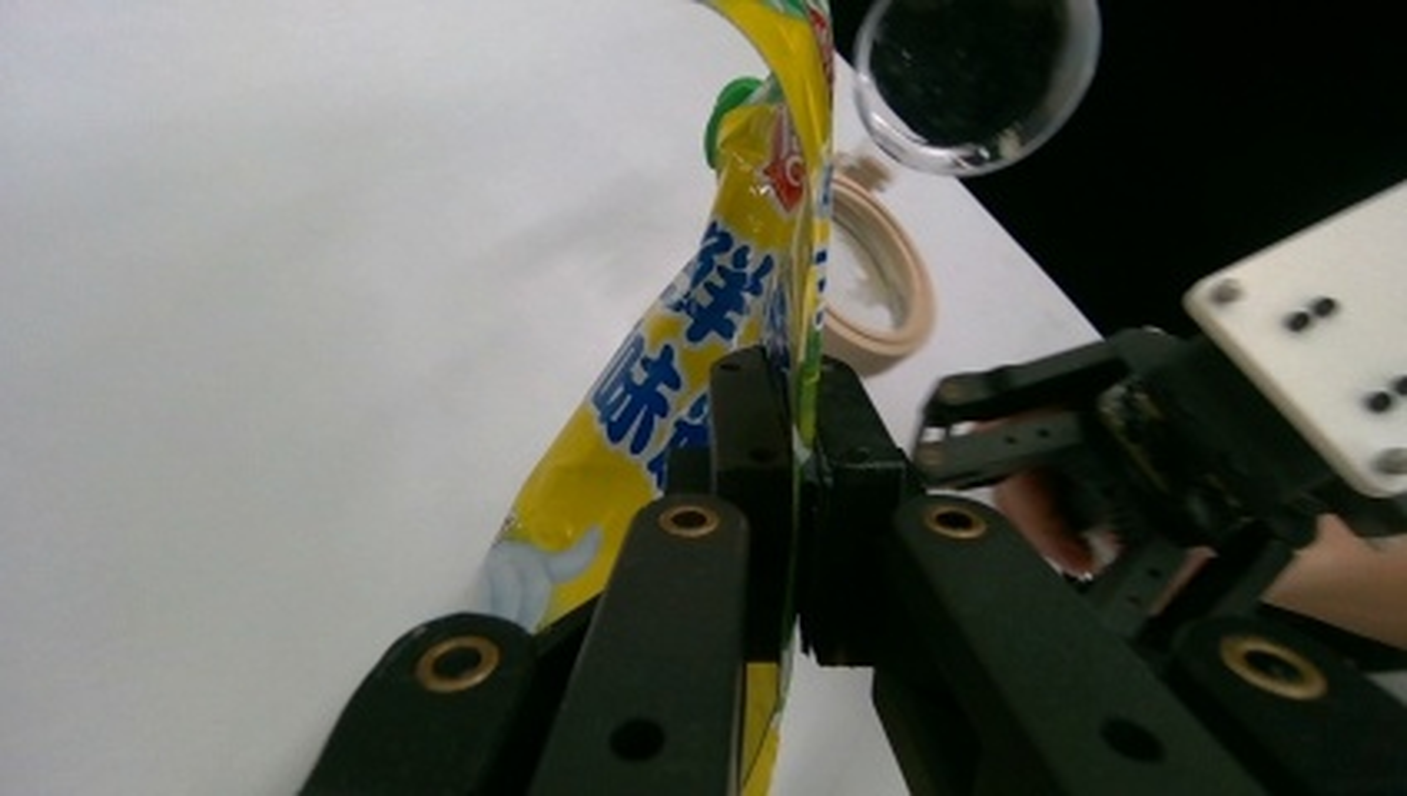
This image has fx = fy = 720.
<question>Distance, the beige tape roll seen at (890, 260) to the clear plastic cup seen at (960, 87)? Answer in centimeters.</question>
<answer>6.6</answer>
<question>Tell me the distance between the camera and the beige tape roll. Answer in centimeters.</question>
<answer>27.7</answer>
